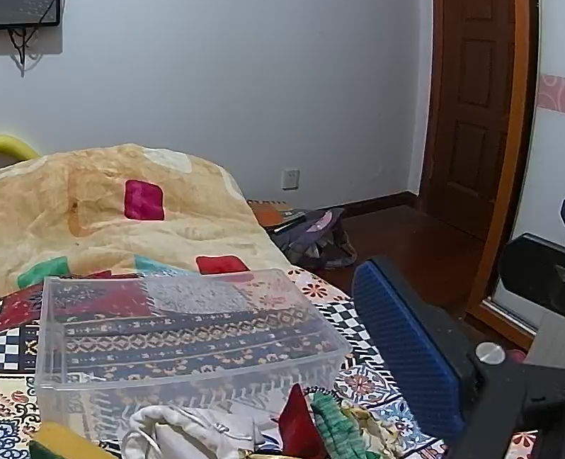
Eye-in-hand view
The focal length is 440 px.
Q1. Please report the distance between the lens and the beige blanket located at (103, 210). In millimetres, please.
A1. 801 millimetres.

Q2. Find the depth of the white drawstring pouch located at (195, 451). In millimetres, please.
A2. 256 millimetres.

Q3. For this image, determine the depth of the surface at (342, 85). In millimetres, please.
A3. 2031 millimetres.

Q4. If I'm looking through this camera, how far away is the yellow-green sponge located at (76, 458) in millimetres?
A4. 250 millimetres.

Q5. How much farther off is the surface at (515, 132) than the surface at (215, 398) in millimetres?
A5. 881 millimetres.

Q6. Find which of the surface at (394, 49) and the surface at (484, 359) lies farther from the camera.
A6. The surface at (394, 49).

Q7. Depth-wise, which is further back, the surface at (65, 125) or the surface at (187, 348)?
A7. The surface at (65, 125).

